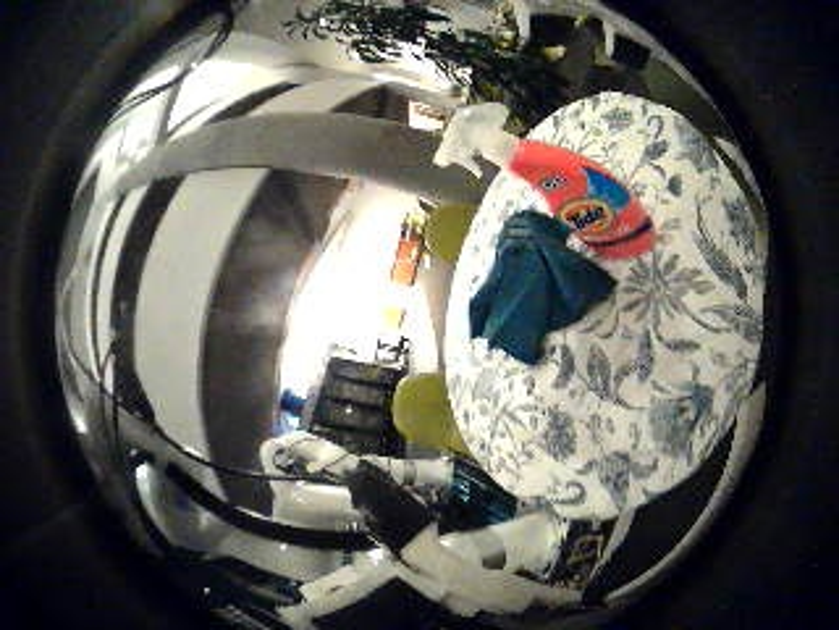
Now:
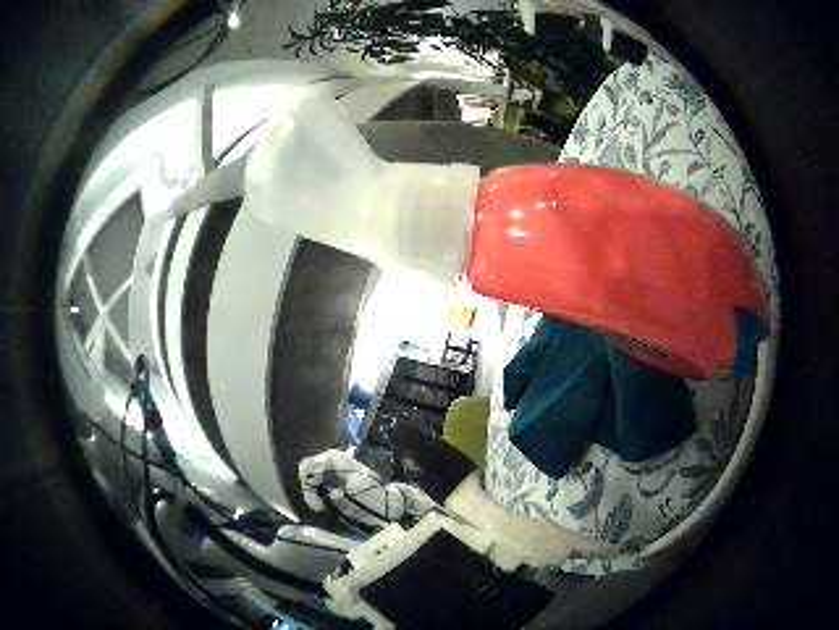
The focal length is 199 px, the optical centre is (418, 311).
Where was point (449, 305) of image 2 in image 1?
[381, 305]
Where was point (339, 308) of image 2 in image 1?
[273, 302]
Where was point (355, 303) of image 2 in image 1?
[288, 297]
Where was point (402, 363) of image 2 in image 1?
[335, 363]
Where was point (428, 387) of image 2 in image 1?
[363, 386]
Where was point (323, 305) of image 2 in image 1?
[258, 298]
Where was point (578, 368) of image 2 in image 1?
[527, 284]
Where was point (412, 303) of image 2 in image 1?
[344, 302]
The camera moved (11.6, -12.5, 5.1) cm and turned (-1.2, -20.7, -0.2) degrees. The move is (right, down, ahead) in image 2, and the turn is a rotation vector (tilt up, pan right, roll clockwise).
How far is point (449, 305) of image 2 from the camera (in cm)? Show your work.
In image 1: (381, 305)
Lens distortion: small
Corrected for the turn = (381, 305) rotated by (1.2, 20.7, 0.2) degrees = (454, 301)
Disparity in x = 454 - 449 = 5 px, too small to triangulate
Depth ≈ 525.8 cm
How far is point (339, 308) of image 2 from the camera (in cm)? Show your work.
In image 1: (273, 302)
Lens distortion: too large to triangulate
Depth ≈ 263.9 cm
